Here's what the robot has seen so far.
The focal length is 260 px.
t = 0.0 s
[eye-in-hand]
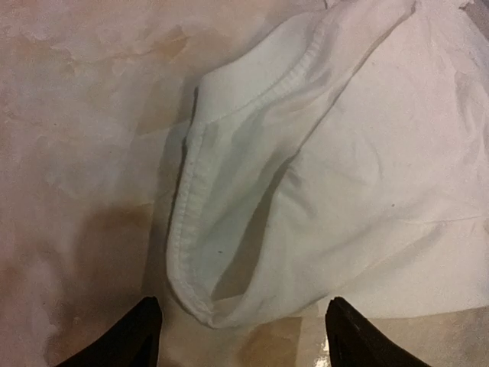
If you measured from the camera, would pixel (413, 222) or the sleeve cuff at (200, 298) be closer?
The sleeve cuff at (200, 298) is the nearer one.
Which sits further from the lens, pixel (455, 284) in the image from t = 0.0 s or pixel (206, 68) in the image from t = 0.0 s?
I think pixel (455, 284) in the image from t = 0.0 s.
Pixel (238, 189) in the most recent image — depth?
I'd say 4.4 in.
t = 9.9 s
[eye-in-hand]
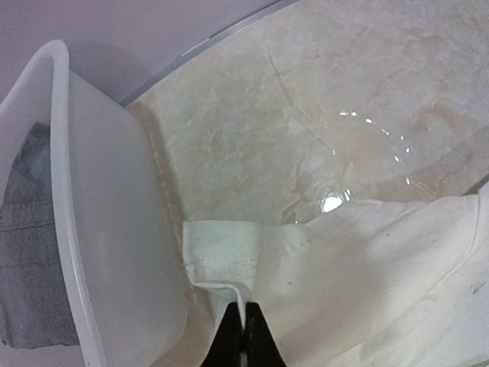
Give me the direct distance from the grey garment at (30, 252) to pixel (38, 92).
My estimate is 6.8 in.
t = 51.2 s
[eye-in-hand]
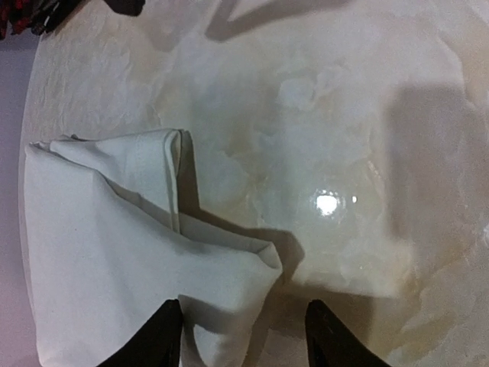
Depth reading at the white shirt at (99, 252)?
It's 5.3 in away.
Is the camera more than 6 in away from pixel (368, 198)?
no
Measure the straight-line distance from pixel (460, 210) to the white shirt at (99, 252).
Somewhere around 7.0 in.
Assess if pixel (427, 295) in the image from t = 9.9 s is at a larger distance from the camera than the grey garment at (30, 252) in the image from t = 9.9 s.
no
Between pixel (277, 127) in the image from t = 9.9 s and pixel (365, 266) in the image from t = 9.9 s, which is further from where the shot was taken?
Pixel (277, 127) in the image from t = 9.9 s lies farther out.
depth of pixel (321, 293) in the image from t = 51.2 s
Roughly 3.7 in from the viewpoint.
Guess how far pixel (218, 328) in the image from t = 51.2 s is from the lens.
3.2 in.
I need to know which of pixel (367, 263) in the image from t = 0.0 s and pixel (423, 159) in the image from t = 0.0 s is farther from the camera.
Pixel (423, 159) in the image from t = 0.0 s, by depth.
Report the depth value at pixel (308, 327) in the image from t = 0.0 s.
4.4 in.
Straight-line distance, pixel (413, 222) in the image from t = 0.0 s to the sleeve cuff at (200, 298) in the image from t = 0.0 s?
~5.2 in
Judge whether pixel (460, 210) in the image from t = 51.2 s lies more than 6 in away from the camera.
no
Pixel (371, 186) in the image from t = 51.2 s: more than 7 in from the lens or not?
no
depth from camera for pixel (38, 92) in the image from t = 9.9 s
Roughly 8.6 in from the viewpoint.
